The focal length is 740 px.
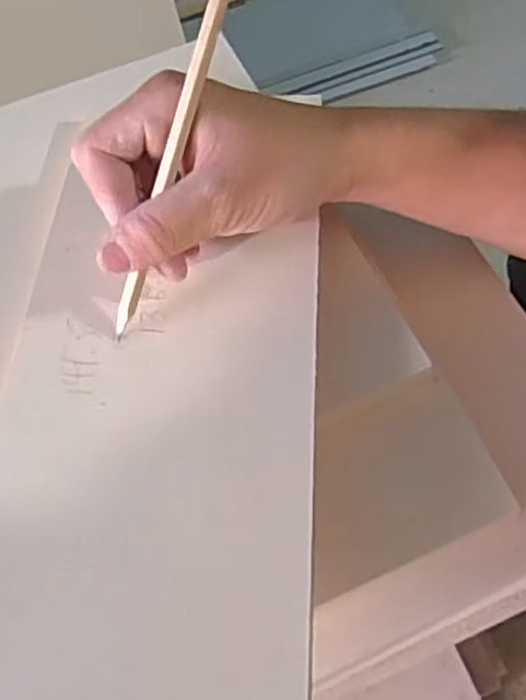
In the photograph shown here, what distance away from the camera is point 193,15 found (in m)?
1.19

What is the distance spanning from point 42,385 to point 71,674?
0.364ft

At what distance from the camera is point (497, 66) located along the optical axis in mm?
1088

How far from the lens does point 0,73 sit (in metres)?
1.06

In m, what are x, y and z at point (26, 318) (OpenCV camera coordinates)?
(-0.107, -0.018, 0.344)

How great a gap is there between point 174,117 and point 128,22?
2.825 feet

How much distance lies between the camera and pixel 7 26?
3.277 feet

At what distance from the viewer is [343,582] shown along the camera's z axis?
31.2 cm

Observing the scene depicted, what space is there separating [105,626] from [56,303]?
0.458 ft

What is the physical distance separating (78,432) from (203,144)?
0.13 metres

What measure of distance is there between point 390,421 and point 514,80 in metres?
0.94

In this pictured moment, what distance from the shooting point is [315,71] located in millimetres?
1100

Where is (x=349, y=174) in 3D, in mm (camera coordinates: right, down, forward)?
(38, -78, 310)

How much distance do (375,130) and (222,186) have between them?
75mm

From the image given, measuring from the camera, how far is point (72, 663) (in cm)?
27.7

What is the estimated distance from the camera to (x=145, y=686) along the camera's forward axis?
0.27 m

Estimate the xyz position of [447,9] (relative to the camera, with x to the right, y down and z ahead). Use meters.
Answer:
(0.307, -0.570, 1.134)

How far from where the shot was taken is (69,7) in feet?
3.27
